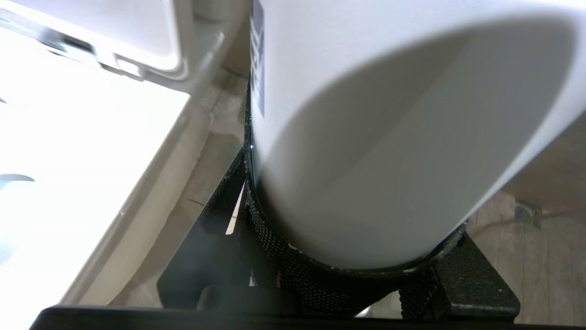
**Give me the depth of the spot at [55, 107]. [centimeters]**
28.7 centimeters.

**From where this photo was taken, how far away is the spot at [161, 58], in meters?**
0.281 meters.

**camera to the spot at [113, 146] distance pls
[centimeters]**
28.8 centimeters.

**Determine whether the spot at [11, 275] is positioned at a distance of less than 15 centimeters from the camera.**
No.

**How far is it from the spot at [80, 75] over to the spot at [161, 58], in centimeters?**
9.7 centimeters.

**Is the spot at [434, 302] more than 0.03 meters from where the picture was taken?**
Yes.

